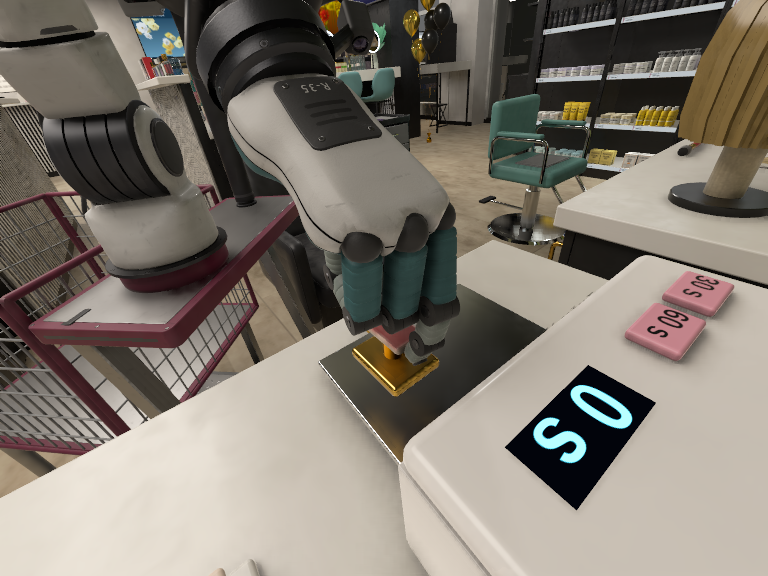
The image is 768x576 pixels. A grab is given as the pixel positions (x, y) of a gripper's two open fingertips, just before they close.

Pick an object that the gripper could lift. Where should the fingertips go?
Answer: [[647, 279], [753, 314]]

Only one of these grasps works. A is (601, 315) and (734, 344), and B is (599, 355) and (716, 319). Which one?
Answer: A

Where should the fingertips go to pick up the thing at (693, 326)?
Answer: [[612, 311], [726, 359]]

